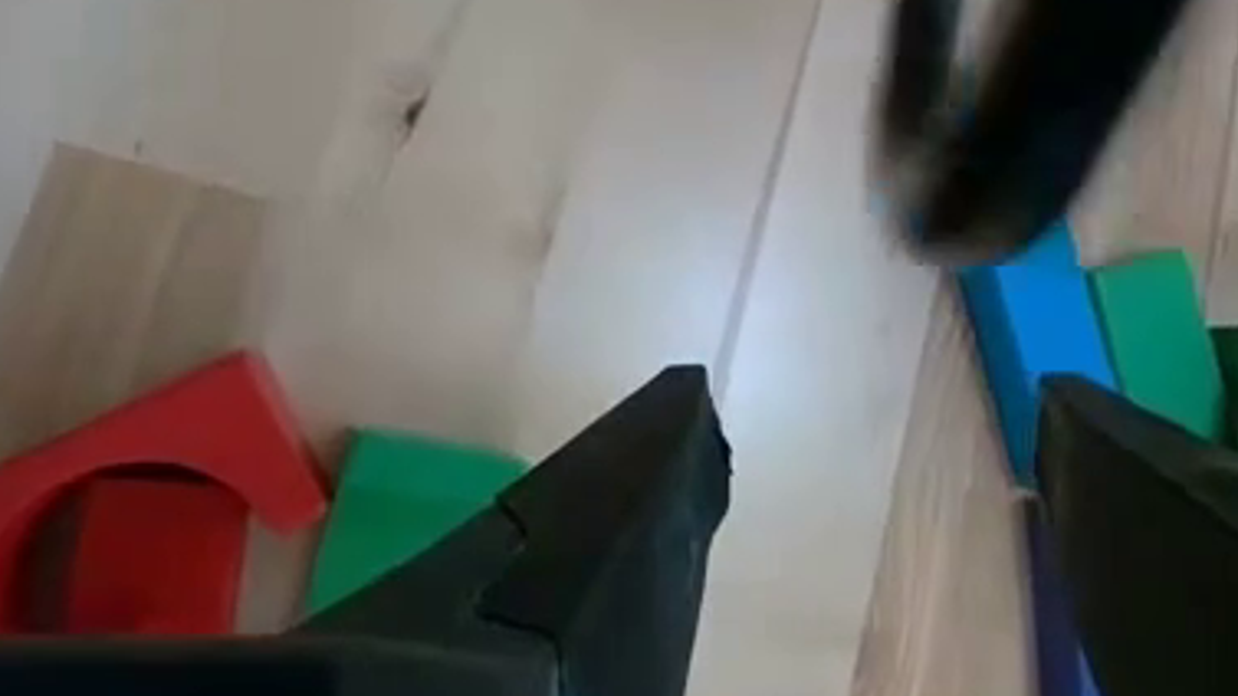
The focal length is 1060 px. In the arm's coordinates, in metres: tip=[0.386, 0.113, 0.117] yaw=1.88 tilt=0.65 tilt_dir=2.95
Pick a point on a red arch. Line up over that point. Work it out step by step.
Red arch: at (211, 425)
Spot straight below the gripper: (640, 430)
Error right in the image ≈ -0.076 m
Error up in the image ≈ 0.000 m
Image right, in the arm's axes = (cos(yaw), sin(yaw)) = (cos(1.88), sin(1.88)) = (-0.304, 0.953)
Image up, in the arm's axes = (-sin(yaw), cos(yaw)) = (-0.953, -0.304)
Move = error right · image right + error up · image up = -0.076 · (-0.304, 0.953) + 0.000 · (-0.953, -0.304) = (0.023, -0.072) m
New position = tip + move = (0.386, 0.113) + (0.023, -0.072) = (0.409, 0.041) m
Distance to move = √(0.023² + (-0.072)²) = 0.076 m
Already lined up (within 0.02 m)? 0.076 ≥ 0.02, so no
